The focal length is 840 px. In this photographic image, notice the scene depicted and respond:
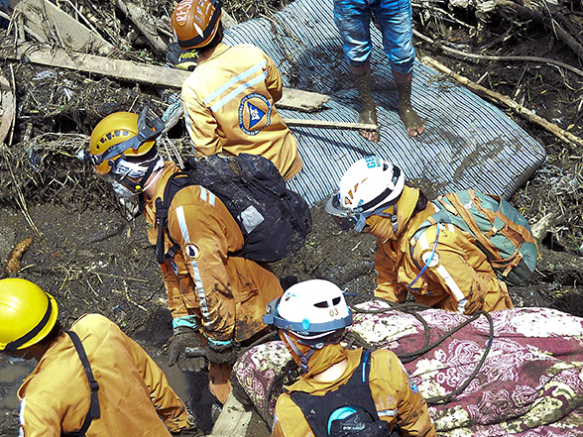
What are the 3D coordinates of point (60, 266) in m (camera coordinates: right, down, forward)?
(-1.67, 0.34, 6.24)

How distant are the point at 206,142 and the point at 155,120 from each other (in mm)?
343

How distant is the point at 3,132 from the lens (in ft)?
22.6

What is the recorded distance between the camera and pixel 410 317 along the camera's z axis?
413 cm

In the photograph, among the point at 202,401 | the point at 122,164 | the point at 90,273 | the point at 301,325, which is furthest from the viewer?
the point at 90,273

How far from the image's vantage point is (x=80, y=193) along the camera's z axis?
6.72 m

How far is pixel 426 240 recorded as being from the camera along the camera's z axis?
4041 mm

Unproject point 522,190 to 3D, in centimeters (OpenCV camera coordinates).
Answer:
(167, -20, 602)

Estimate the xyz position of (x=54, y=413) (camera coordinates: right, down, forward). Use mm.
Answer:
(-866, 712, 3164)

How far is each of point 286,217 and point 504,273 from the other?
119 centimetres

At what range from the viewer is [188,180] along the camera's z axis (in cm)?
427

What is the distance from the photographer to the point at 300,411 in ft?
10.6

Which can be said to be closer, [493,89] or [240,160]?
[240,160]

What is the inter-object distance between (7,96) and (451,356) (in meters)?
4.62

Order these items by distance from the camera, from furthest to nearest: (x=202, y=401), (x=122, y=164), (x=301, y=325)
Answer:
(x=202, y=401) → (x=122, y=164) → (x=301, y=325)

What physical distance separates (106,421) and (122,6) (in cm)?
498

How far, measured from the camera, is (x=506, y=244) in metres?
4.28

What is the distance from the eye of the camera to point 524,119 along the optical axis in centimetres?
649

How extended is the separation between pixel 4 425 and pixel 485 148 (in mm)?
3717

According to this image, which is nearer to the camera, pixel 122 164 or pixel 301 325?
pixel 301 325

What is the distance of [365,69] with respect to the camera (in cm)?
634

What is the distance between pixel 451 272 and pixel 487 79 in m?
3.25

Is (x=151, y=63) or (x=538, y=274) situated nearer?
(x=538, y=274)
